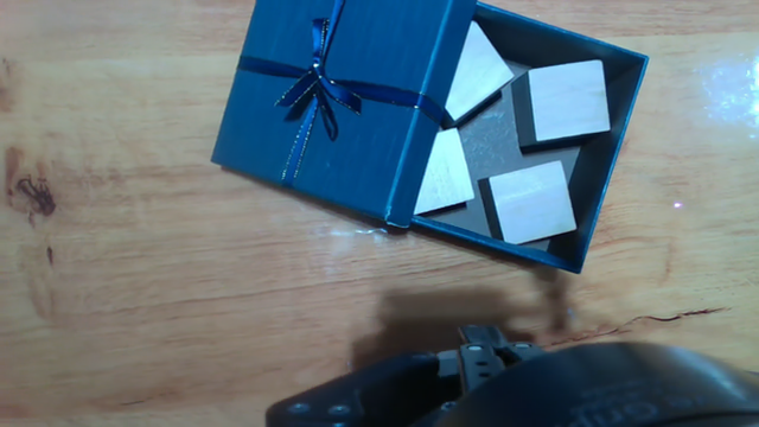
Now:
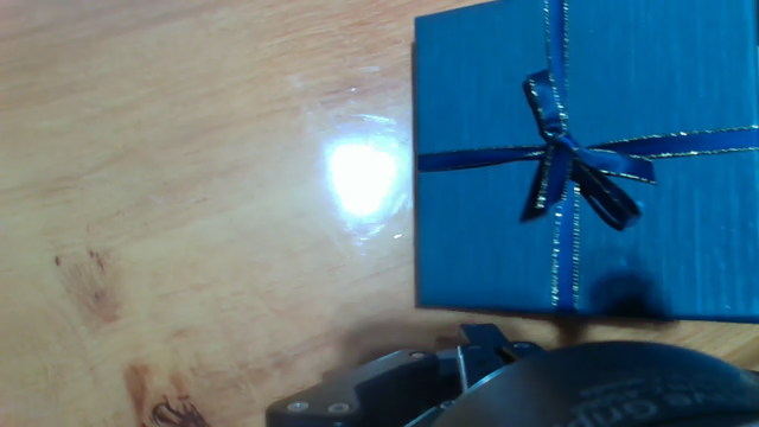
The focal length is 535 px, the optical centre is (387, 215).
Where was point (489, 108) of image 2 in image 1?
[289, 35]
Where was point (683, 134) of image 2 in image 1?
[384, 86]
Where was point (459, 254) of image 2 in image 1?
[243, 132]
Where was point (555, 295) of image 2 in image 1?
[284, 174]
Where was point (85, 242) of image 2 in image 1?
[2, 51]
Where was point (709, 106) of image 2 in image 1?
[402, 71]
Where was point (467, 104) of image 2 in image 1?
[278, 29]
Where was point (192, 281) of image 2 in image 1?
[68, 101]
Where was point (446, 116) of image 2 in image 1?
[264, 33]
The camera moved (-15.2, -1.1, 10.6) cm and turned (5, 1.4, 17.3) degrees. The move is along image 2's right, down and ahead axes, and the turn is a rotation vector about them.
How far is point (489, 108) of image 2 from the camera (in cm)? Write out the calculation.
In image 1: (289, 35)
Lens distortion: small
Corrected for the turn = (289, 35) rotated by (-5, -1.4, -17.3) degrees = (236, 122)
Disparity in x = 236 - 489 = -253 px
Pixels from centre = 236 - 387 = -151 px
Depth = (focal length · move right - pixels from centre · move ahead) / disparity = (535 · (-15.2) - (-151) · 10.6) / (-253) = (-8132 - (-1600.6)) / (-253) = -6531.4 / (-253) = 25.8 cm
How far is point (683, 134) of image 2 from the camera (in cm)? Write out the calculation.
In image 1: (384, 86)
Lens distortion: small
Corrected for the turn = (384, 86) rotated by (-5, -1.4, -17.3) degrees = (341, 142)
Disparity in x = 341 - 683 = -342 px
Pixels from centre = 341 - 387 = -46 px
Depth = (focal length · move right - pixels from centre · move ahead) / disparity = (535 · (-15.2) - (-46) · 10.6) / (-342) = (-8132 - (-487.6)) / (-342) = -7644.4 / (-342) = 22.4 cm
